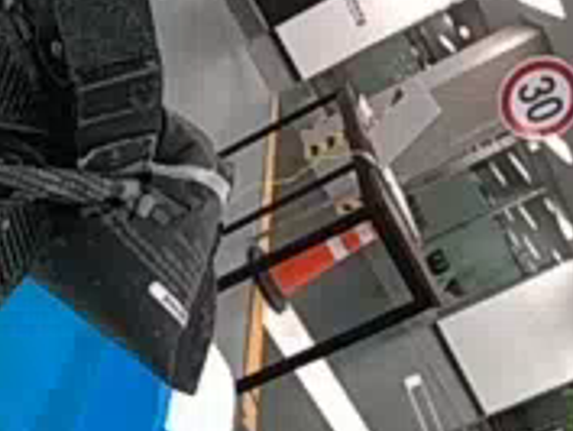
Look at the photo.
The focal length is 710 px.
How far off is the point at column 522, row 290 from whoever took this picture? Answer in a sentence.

The distance from the camera to the point at column 522, row 290 is 7.87 metres.

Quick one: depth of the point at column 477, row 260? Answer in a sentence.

The range from the camera to the point at column 477, row 260 is 8.14 metres.

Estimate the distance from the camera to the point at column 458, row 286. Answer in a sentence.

Relative to the camera, the point at column 458, row 286 sits at a depth of 8.15 metres.

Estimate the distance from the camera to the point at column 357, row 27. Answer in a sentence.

The distance between the lens and the point at column 357, row 27 is 7.43 metres.

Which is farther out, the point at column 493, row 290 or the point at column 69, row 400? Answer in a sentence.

Ranking the point at column 493, row 290 and the point at column 69, row 400 by depth, the farther comes out as the point at column 493, row 290.

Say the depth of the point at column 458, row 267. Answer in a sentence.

The camera sees the point at column 458, row 267 at a depth of 8.18 metres.

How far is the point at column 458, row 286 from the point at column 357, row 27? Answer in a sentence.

The distance of the point at column 458, row 286 from the point at column 357, row 27 is about 3.15 metres.

